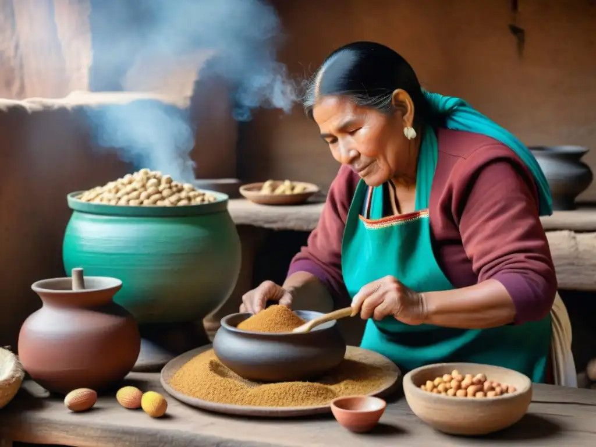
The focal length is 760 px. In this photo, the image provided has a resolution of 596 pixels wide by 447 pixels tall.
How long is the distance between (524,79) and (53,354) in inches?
132

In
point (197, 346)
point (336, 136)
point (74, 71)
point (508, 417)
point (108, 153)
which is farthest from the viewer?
point (74, 71)

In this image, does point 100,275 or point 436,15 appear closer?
point 100,275

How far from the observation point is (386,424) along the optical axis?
1535mm

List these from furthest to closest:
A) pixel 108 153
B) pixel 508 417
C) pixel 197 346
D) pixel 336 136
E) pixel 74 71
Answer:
pixel 74 71, pixel 108 153, pixel 197 346, pixel 336 136, pixel 508 417

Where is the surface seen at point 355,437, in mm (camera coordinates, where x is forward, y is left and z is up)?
(1471, -111, -413)

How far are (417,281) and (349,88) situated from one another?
0.51 meters

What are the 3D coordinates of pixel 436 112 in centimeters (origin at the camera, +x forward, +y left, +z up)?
(195, -36, 29)

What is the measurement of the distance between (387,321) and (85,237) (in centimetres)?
85

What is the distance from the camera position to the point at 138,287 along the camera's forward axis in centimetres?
204

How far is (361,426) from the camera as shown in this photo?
4.84 feet

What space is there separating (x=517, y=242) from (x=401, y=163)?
0.36 m

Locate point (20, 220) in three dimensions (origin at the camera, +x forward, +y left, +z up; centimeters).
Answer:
(231, 84, 1)

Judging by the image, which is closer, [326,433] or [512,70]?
[326,433]

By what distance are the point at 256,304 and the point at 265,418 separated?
447mm

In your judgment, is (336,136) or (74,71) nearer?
(336,136)

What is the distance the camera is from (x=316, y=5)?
14.6 ft

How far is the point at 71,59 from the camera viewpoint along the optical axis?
4031 mm

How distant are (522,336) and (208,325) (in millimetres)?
2084

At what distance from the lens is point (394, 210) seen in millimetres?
1970

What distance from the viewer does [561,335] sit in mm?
2041

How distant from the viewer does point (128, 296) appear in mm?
2043

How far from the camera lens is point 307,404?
5.15 ft
